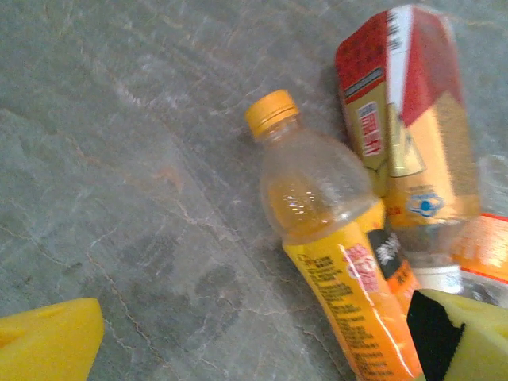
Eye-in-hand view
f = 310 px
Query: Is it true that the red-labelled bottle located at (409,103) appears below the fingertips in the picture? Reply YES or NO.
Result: NO
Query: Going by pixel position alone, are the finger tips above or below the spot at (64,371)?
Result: above
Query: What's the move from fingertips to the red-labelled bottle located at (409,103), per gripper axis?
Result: 3.6 in to the right, then 1.5 in up, then 4.8 in forward
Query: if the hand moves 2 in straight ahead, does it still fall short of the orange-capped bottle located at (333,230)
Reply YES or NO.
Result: YES
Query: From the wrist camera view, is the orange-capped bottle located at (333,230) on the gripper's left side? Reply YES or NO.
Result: NO
